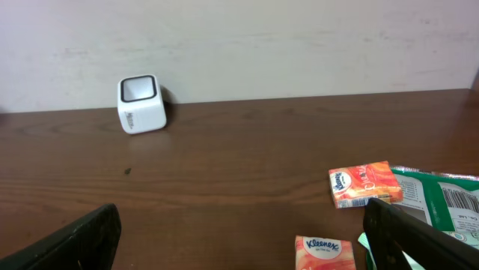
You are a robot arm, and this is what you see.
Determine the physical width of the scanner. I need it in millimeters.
About 90 millimeters
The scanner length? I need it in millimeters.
About 126 millimeters
